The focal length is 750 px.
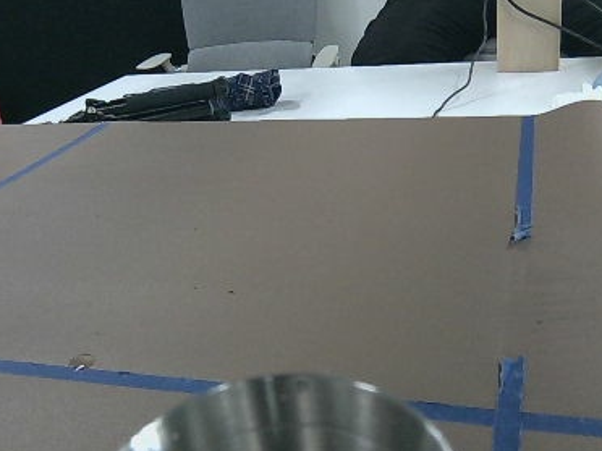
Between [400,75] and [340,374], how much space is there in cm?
100.3

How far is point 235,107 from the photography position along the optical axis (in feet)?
3.70

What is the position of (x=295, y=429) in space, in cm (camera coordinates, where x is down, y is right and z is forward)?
(3.5, -0.1, 12.8)

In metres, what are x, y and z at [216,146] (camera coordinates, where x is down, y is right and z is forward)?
(-0.068, -0.073, 0.648)

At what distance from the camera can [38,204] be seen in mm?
556

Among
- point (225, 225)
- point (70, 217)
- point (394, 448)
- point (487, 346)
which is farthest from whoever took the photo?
point (70, 217)

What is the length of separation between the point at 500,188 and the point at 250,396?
40.1 centimetres

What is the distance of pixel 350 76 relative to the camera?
1288 mm

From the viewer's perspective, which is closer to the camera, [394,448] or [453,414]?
[394,448]

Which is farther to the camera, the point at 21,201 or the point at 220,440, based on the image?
the point at 21,201

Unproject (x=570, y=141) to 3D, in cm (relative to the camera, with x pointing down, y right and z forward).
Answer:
(-6.2, 20.0, 56.3)

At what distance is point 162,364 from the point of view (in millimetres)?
343

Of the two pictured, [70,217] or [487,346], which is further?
[70,217]

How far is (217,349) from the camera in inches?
13.77

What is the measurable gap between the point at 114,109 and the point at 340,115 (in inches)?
12.39

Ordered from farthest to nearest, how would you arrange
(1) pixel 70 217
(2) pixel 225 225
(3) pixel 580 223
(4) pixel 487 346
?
1. (1) pixel 70 217
2. (2) pixel 225 225
3. (3) pixel 580 223
4. (4) pixel 487 346

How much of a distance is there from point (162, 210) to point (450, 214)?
0.20m

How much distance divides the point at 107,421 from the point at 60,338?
80mm

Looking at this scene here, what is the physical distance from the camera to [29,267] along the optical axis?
1.491 ft

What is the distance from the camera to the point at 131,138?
0.69m

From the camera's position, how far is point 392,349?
0.34 metres

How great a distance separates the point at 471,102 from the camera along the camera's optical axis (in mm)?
1061

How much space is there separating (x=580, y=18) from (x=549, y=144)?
96.2 cm
